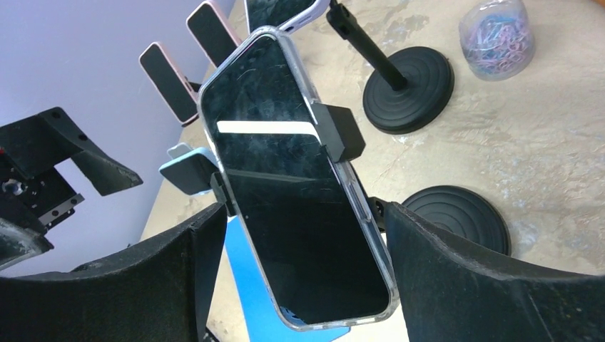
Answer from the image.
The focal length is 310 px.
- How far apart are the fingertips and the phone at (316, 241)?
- About 1.8 cm straight-line.
